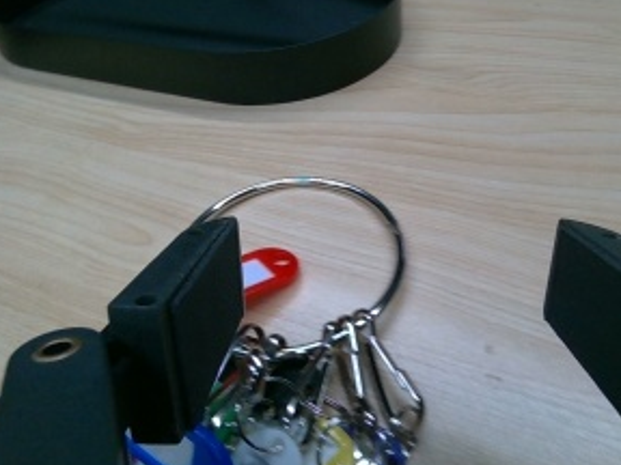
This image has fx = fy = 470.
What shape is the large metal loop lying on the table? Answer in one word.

Round

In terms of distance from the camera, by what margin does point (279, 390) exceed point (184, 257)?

roughly 3.8 cm

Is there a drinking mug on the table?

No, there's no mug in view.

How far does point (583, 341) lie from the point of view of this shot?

roughly 8.2 cm

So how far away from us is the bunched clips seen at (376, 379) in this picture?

roughly 13.3 cm

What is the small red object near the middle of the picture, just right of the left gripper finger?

A red key tag

